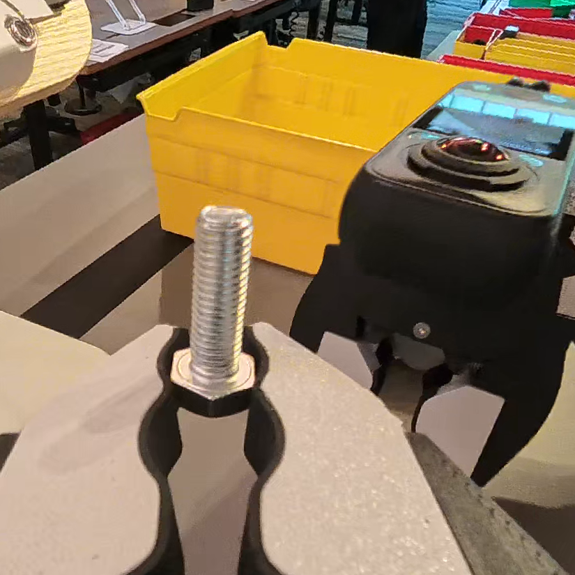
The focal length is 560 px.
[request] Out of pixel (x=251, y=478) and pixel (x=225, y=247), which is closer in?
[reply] pixel (x=225, y=247)
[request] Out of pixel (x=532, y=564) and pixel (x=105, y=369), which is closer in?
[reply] pixel (x=532, y=564)
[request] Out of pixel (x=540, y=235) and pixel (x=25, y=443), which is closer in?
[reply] pixel (x=25, y=443)
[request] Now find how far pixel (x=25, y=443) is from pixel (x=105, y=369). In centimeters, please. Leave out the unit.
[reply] 2.4
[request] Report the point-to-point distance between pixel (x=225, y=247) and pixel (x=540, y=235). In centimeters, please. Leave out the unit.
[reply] 6.8
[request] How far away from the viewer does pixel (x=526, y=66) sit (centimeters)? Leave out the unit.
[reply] 203.5
